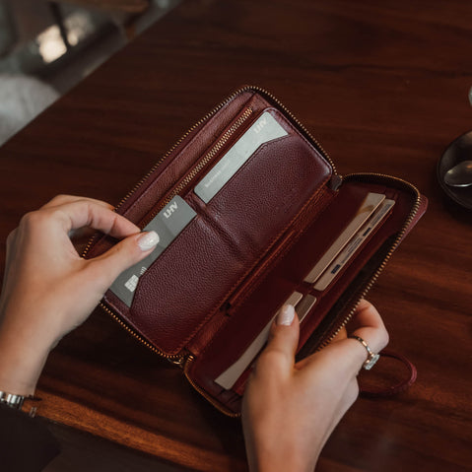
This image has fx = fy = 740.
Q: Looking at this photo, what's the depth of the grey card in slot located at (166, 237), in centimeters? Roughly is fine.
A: 51 centimeters
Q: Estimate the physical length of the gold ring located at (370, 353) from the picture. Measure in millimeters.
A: 23 millimeters
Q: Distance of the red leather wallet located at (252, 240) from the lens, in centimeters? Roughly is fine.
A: 54 centimeters
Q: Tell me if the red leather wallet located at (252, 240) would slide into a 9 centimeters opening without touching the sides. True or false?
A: False
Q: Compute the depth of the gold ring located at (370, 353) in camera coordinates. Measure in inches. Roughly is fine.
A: 18 inches
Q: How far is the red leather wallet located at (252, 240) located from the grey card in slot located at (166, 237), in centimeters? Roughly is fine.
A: 7 centimeters
